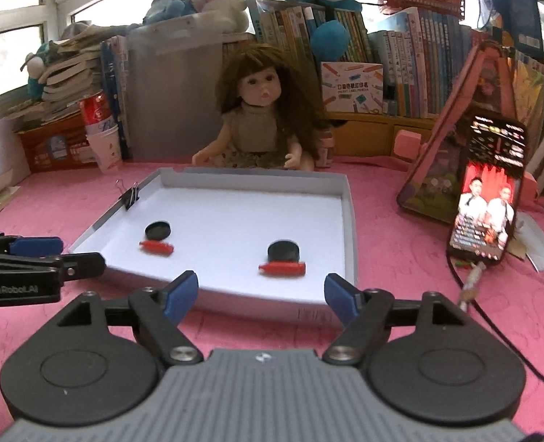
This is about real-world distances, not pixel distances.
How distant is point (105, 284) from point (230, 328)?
15.1cm

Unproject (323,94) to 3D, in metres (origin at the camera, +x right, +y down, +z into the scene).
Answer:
(0.097, -0.234, 0.457)

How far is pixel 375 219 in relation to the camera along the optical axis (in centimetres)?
34.1

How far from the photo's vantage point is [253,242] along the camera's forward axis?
1.021 ft

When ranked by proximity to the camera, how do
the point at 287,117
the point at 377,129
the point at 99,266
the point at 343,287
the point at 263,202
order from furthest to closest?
the point at 377,129 → the point at 287,117 → the point at 263,202 → the point at 99,266 → the point at 343,287

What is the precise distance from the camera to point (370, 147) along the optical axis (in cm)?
48.4

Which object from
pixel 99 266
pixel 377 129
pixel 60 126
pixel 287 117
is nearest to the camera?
pixel 99 266

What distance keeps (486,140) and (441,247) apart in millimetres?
140

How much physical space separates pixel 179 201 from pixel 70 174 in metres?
0.41

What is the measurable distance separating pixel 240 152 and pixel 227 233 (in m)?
0.20

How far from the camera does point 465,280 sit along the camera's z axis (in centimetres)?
23.5

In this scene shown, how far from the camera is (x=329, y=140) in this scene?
450 millimetres

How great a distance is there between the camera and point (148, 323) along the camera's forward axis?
0.07 m

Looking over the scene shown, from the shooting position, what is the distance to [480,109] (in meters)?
0.22

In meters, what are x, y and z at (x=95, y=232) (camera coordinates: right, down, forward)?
(-0.221, 0.017, 0.287)

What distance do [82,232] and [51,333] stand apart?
36.1 cm

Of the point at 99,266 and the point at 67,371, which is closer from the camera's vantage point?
the point at 67,371

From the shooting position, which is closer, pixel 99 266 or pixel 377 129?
pixel 99 266

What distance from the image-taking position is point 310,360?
0.06 metres

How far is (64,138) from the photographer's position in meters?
0.53

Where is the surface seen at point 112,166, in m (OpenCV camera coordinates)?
(-0.351, -0.118, 0.512)

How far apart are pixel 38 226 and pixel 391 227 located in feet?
1.87
